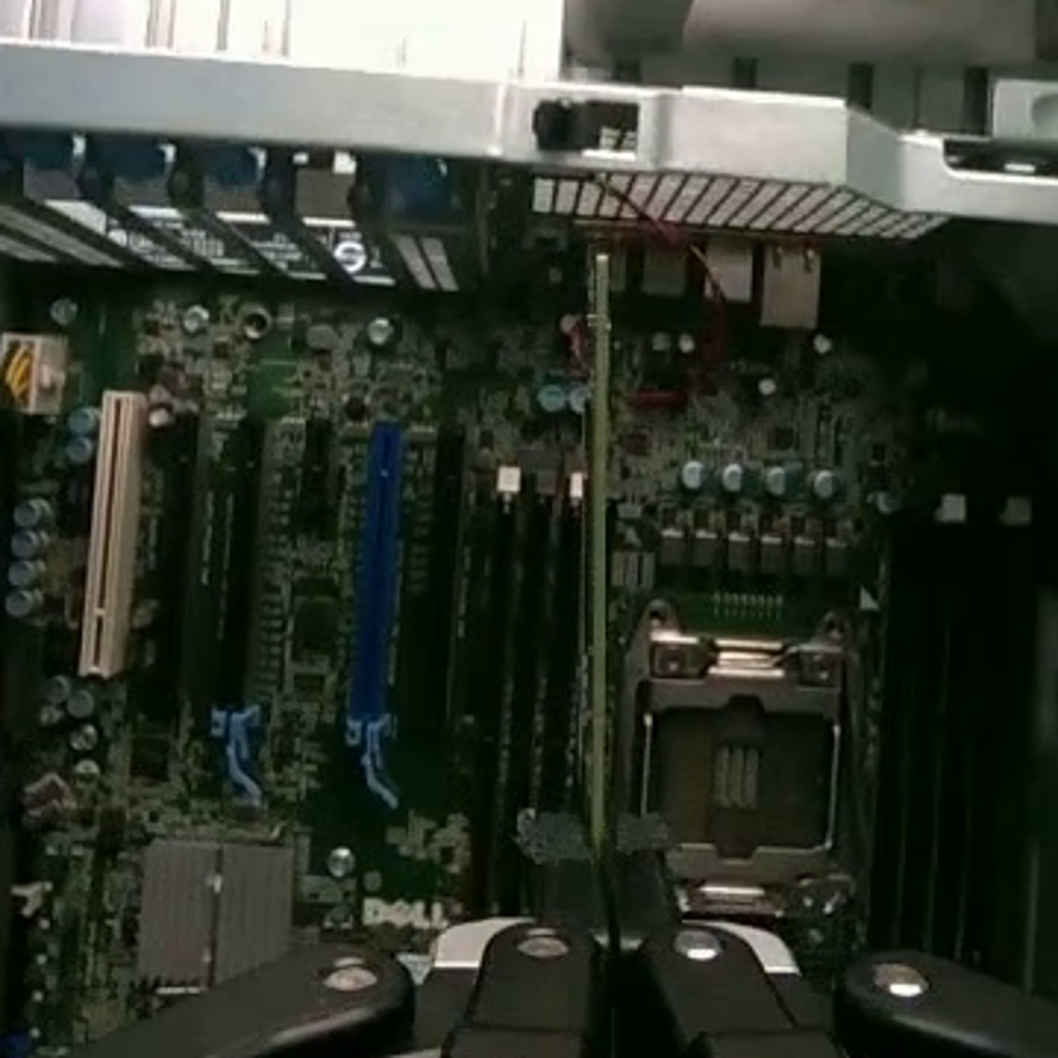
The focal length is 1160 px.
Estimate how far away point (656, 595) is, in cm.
36.4
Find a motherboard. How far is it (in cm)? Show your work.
Location: (321, 645)
Edge pixels: (22, 671), (883, 644)
Size in the image = √((883 − 22)² + (671 − 644)²) = 861 px
Actual size ≈ 26.7 cm
Depth = focal length × actual size / size in the image = 1160 × 26.7 / 861 = 36.0 cm
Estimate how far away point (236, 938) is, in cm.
35.0
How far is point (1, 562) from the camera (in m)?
0.356
